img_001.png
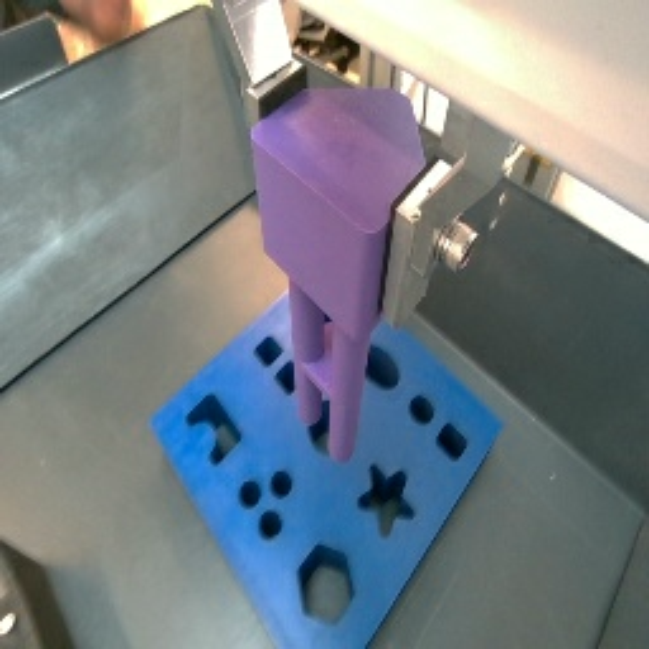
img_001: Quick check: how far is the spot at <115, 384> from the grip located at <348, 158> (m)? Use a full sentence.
Measured point to point, the spot at <115, 384> and the grip located at <348, 158> are 0.405 m apart.
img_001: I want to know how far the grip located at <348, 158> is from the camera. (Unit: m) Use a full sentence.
The distance from the camera to the grip located at <348, 158> is 0.125 m.
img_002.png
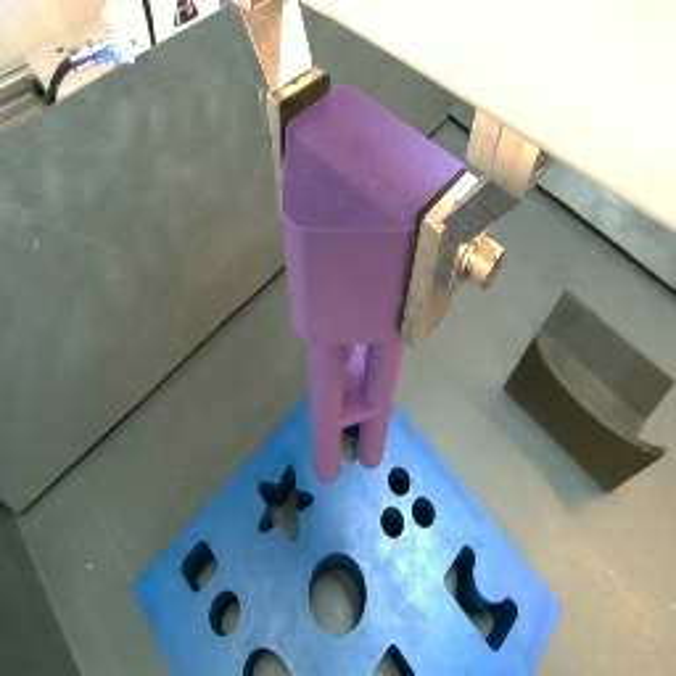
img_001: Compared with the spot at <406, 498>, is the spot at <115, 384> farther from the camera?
yes
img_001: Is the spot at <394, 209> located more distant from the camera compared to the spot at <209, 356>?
no
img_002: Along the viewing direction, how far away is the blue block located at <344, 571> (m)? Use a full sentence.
The camera depth at the blue block located at <344, 571> is 0.358 m.
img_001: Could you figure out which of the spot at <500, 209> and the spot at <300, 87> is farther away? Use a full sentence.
When the spot at <500, 209> and the spot at <300, 87> are compared by camera distance, the farther is the spot at <500, 209>.
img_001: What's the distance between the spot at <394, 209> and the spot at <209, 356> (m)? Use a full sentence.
The spot at <394, 209> and the spot at <209, 356> sit about 0.376 m from each other.
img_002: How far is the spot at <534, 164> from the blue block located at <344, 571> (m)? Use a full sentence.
The distance of the spot at <534, 164> from the blue block located at <344, 571> is about 0.321 m.
